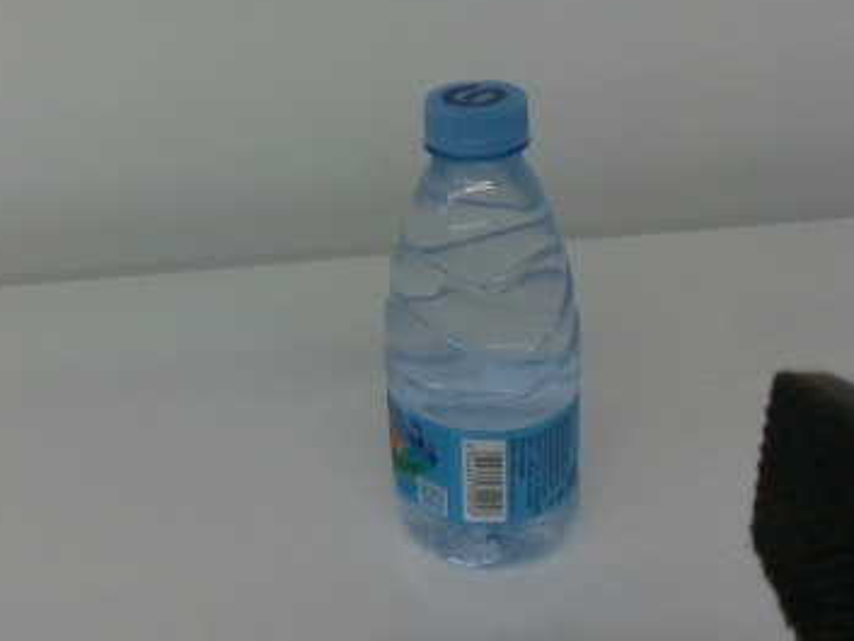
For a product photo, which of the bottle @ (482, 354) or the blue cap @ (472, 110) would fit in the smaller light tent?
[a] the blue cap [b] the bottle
a
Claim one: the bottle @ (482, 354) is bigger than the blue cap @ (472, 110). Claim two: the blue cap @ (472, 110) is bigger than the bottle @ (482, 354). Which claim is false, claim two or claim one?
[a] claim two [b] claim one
a
